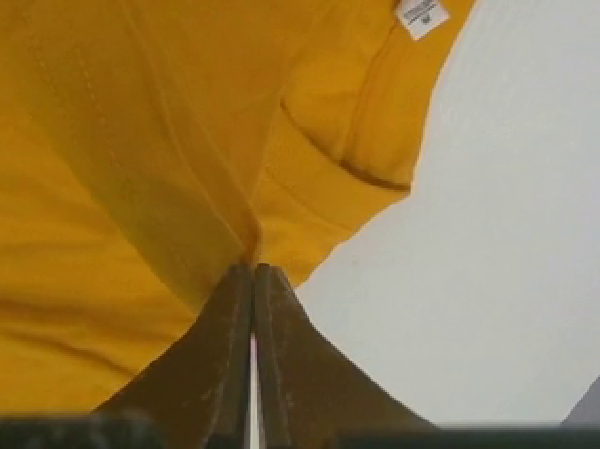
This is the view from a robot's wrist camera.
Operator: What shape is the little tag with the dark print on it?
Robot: Roughly rectangular
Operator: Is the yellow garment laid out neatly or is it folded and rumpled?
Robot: It is partly folded over and a bit rumpled.
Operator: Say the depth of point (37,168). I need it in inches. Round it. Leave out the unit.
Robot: 10
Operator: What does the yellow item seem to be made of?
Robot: It seems to be made of soft fabric.
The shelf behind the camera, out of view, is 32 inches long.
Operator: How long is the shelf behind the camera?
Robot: 32 inches
